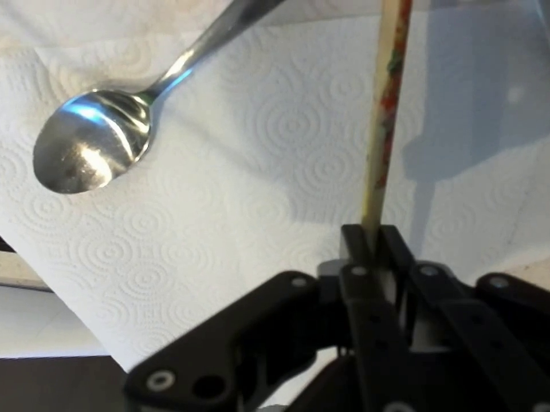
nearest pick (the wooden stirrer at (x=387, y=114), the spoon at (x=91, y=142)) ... the wooden stirrer
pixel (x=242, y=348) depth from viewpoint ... 10 cm
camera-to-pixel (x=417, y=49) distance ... 16 cm
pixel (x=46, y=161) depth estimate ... 20 cm
